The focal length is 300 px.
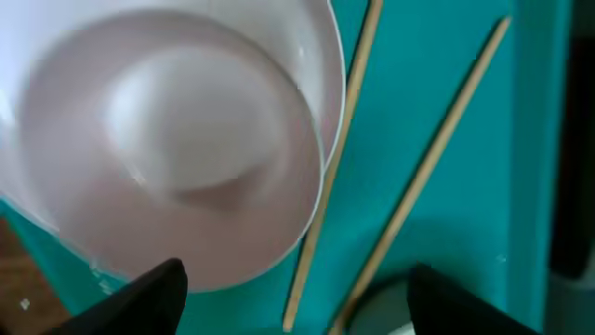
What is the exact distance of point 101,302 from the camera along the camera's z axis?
64 mm

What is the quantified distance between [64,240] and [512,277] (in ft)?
0.921

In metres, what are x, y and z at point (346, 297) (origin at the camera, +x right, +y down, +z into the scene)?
(0.033, 0.089, 0.207)

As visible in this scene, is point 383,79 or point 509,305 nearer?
point 383,79

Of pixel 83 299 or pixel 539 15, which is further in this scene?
pixel 83 299

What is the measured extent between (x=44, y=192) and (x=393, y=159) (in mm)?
194

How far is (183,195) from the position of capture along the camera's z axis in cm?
17.6

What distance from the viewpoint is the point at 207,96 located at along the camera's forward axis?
0.157 m

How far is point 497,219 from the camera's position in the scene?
0.630 ft

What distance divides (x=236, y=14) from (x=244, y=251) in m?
0.122

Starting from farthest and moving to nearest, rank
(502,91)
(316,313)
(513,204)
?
(316,313) > (513,204) > (502,91)

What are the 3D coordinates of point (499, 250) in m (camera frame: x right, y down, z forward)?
(0.135, 0.055, 0.201)

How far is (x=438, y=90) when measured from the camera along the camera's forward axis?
16.2 centimetres

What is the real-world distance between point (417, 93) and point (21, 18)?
195 millimetres

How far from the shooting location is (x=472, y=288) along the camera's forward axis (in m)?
0.210

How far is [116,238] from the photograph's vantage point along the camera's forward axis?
0.556 ft

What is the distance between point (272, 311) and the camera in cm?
21.0
